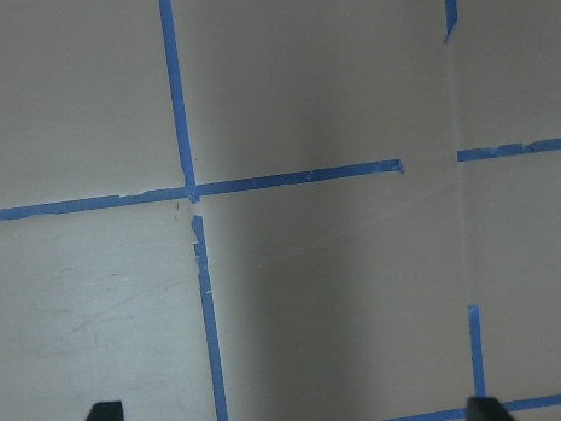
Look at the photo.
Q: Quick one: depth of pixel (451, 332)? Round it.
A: About 20 inches
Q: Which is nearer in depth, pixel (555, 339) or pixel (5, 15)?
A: Pixel (5, 15)
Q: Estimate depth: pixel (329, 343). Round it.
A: About 20 inches
